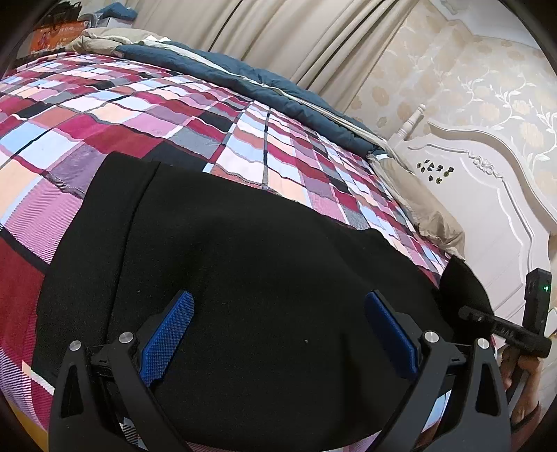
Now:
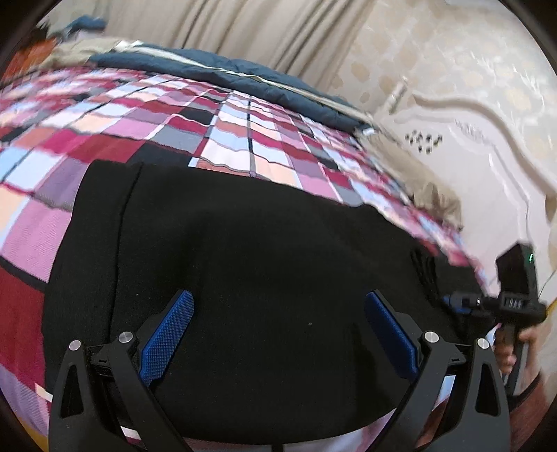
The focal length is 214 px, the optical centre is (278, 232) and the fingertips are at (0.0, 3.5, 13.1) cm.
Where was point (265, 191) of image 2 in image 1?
[274, 205]
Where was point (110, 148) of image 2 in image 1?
[128, 141]
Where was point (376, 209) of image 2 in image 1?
[381, 234]
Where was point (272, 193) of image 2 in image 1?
[281, 208]
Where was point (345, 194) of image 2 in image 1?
[353, 217]
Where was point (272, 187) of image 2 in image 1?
[282, 202]
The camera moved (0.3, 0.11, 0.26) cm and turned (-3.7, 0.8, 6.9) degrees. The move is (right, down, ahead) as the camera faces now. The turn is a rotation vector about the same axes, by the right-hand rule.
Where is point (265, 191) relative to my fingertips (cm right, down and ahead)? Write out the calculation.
In image 1: (274, 205)
Lens distortion: small
Without the rotation = (274, 205) rotated by (3.7, -0.8, -6.9) degrees = (267, 192)
Shift in x = 267 - 265 = 2 px, too small to triangulate
Estimated depth ≈ 17.3 cm
Right of the camera = (x - centre x) × depth / focal length = (265 - 278) × 17.3 / 214 = -1.1 cm
Down from the camera = (y - centre y) × depth / focal length = (191 - 232) × 17.3 / 214 = -3.3 cm
Offset = (right, down, depth) - fingertips = (-1.1, -3.3, 17.3) - (0.0, 3.5, 13.1) = (-1.1, -6.8, 4.2) cm
Between the fingers? no
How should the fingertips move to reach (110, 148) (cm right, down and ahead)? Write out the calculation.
In image 1: (128, 141)
Lens distortion: too large to triangulate
Estimated depth ≈ 15.5 cm
Right of the camera ≈ -17.3 cm
Down from the camera ≈ -8.6 cm
Offset = (right, down, depth) - fingertips = (-17.3, -8.6, 15.5) - (0.0, 3.5, 13.1) = (-17.3, -12.1, 2.4) cm
Between the fingers? no
